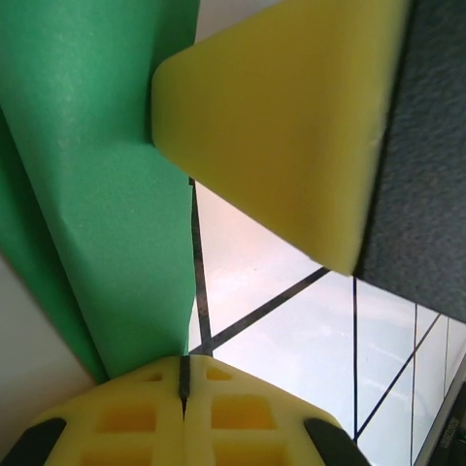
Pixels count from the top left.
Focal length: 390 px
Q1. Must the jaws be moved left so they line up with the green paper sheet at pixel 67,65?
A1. Yes

